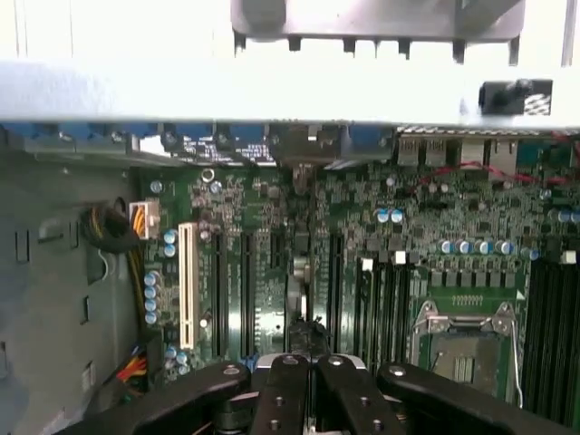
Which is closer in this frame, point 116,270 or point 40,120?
point 40,120

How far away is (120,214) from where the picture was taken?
21.8cm

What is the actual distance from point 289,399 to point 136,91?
0.088 meters

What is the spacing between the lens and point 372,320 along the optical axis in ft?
0.827

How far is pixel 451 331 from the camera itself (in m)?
0.253

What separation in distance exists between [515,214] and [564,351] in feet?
0.350

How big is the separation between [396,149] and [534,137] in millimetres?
79

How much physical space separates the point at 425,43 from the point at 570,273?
0.193 m

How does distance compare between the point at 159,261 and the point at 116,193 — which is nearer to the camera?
the point at 116,193

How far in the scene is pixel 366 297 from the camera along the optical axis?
250 millimetres

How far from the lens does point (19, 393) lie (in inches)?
5.84

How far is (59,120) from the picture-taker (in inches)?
3.81

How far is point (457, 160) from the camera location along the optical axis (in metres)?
0.225

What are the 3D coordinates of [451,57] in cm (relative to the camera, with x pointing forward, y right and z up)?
(25.8, 11.9, 12.0)

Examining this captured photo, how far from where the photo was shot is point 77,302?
188 mm

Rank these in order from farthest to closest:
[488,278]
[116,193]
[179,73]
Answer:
[488,278]
[116,193]
[179,73]

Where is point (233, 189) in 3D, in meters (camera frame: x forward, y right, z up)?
(0.247, -0.039, 0.022)

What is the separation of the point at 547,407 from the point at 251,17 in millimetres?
350

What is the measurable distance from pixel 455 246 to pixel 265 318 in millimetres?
143

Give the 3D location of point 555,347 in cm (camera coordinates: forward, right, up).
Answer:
(25.4, 19.2, -9.1)

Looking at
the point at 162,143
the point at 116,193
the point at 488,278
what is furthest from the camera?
the point at 488,278

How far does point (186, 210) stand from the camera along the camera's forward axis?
0.248 meters

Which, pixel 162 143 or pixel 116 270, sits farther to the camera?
pixel 116 270
